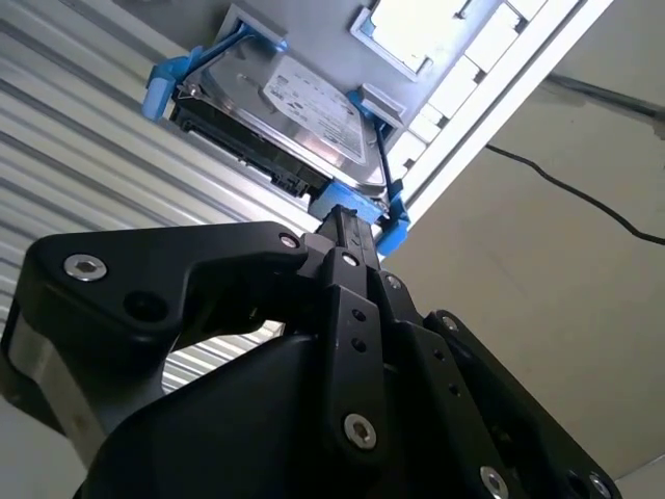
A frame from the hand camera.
The real-world distance between the surface at 253,453 and the surface at 479,172 is approximately 53in.
The range from the camera to the surface at 131,205 is 14in.
The image puts the surface at 479,172 at a depth of 51in.
Along the camera's viewing axis, the surface at 507,269 is 60in out.
